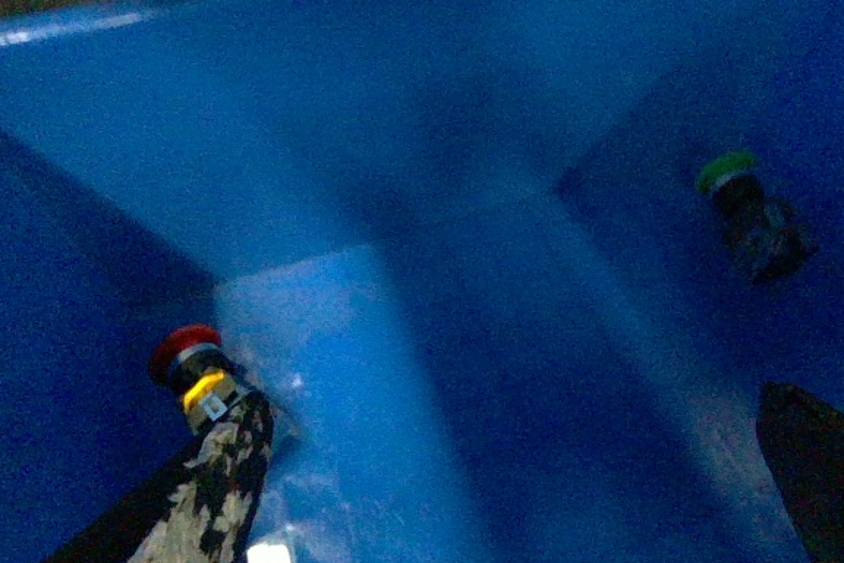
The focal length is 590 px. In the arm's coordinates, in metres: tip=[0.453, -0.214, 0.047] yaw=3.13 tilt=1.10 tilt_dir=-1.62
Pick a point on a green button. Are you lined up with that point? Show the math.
Green button: at (749, 211)
Spot straight below the gripper: (469, 556)
Offset right in the image ≈ 0.163 m
Offset up in the image ≈ 0.174 m
Image right, in the arm's axes = (cos(yaw), sin(yaw)) = (cos(3.13), sin(3.13)) = (-1.000, 0.012)
Image up, in the arm's axes = (-sin(yaw), cos(yaw)) = (-0.012, -1.000)
Move = offset right × image right + offset up × image up = 0.163 × (-1.000, 0.012) + 0.174 × (-0.012, -1.000) = (-0.165, -0.172) m
Goal = tip + move = (0.453, -0.214) + (-0.165, -0.172) = (0.288, -0.386) m
Distance to move = √((-0.165)² + (-0.172)²) = 0.238 m
Lined up (within 0.02 m)? 0.238 ≥ 0.02, so no
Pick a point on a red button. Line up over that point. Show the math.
Red button: at (194, 358)
Spot straight below the gripper: (469, 556)
Offset right in the image ≈ -0.127 m
Offset up in the image ≈ 0.082 m
Image right, in the arm's axes = (cos(yaw), sin(yaw)) = (cos(3.13), sin(3.13)) = (-1.000, 0.012)
Image up, in the arm's axes = (-sin(yaw), cos(yaw)) = (-0.012, -1.000)
Move = offset right × image right + offset up × image up = -0.127 × (-1.000, 0.012) + 0.082 × (-0.012, -1.000) = (0.126, -0.084) m
Goal = tip + move = (0.453, -0.214) + (0.126, -0.084) = (0.579, -0.298) m
Distance to move = √(0.126² + (-0.084)²) = 0.151 m
Lined up already (within 0.02 m)? 0.151 ≥ 0.02, so no
